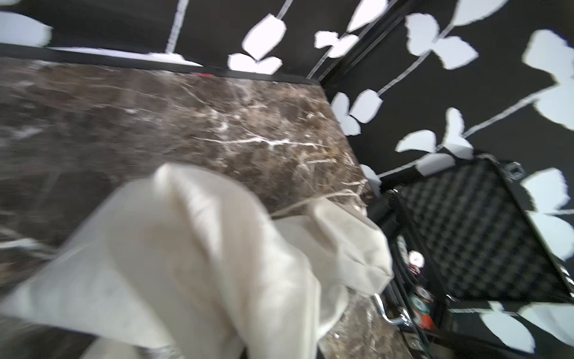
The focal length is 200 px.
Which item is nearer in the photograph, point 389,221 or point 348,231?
point 348,231

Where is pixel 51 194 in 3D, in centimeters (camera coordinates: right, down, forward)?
(-23.0, 1.9, 20.0)

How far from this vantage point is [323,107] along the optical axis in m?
0.579

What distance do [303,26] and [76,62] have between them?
39.0cm

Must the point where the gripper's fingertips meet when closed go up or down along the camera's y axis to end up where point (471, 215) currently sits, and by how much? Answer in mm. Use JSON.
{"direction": "down", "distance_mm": 40}

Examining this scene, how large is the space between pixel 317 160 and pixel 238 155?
7.99 inches

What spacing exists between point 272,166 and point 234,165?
78mm

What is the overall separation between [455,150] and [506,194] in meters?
0.126

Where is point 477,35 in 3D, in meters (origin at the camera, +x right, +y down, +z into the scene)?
(0.410, -0.271, 0.420)

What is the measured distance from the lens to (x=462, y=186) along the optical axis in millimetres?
474

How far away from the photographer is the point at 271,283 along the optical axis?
5.11 inches

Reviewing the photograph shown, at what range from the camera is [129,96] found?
0.278m

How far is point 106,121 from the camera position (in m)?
0.251

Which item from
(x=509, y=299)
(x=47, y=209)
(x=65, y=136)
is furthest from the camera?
(x=509, y=299)

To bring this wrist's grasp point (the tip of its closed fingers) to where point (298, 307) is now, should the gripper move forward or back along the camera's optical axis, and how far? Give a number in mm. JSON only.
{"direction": "back", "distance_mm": 22}

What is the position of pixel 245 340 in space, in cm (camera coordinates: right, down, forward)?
(-2.4, 10.3, 13.2)

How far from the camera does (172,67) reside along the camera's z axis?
1.134ft

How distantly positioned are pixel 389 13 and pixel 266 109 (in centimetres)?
39.8

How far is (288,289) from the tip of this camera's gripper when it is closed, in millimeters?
37

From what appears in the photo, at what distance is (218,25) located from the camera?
0.343 meters

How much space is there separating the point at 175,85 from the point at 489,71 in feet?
2.028

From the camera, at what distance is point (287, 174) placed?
399mm

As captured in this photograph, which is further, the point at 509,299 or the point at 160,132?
the point at 509,299

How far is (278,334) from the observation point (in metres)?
0.091

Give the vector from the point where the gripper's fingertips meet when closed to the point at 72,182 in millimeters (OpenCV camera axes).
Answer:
(-223, -42, 117)

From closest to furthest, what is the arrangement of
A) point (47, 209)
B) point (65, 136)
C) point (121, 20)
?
point (47, 209), point (65, 136), point (121, 20)
